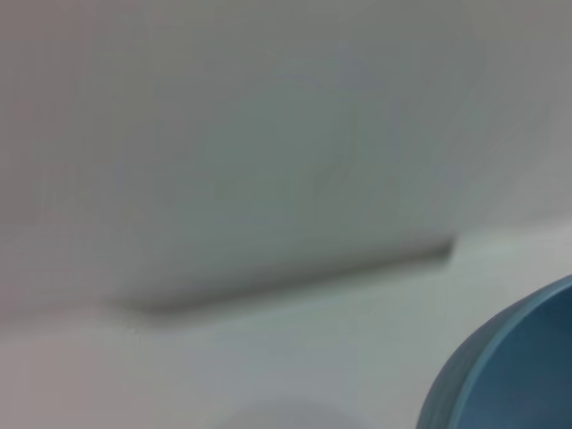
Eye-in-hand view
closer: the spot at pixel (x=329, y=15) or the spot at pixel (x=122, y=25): spot at pixel (x=122, y=25)
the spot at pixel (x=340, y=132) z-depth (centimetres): 41
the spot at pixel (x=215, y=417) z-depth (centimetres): 37
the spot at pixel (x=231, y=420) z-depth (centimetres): 37
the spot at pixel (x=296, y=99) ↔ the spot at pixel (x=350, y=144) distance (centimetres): 6
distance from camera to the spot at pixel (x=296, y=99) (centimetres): 37
